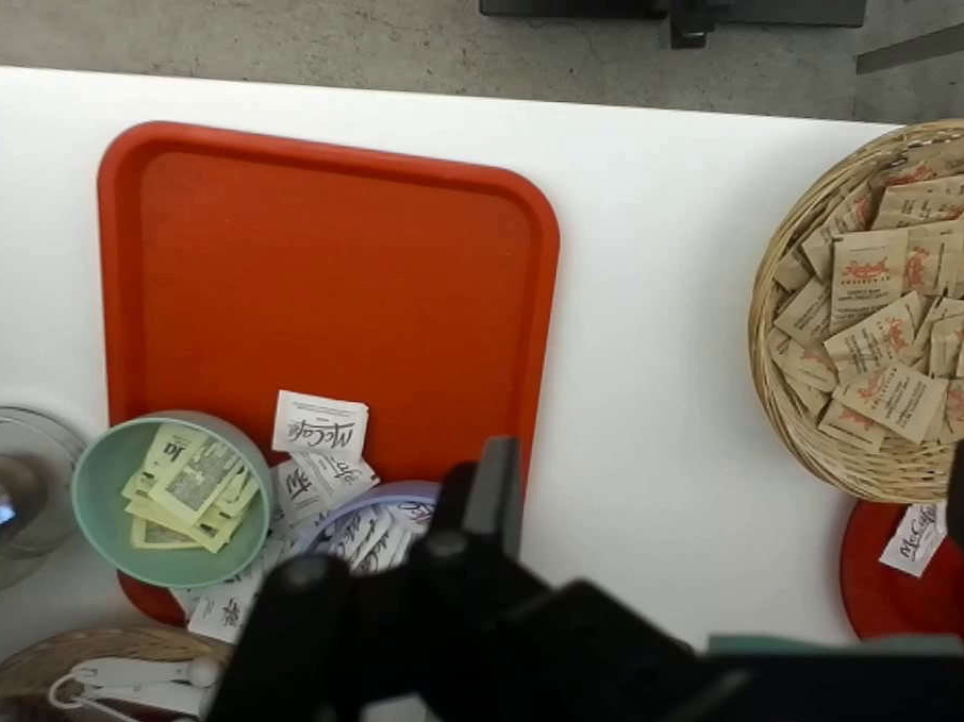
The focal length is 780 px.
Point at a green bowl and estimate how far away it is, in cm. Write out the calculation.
Pixel: (112, 458)
Endpoints: (77, 519), (272, 480)
Size in the image = sqrt((272 - 77)^2 + (519 - 480)^2) = 199 px
True size: about 12.5 cm
Distance from the camera = focal length * true size / size in the image = 780 * 12.5 / 199 = 49.0 cm
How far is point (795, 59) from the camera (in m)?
1.347
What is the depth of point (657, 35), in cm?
131.7
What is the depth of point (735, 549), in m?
0.577
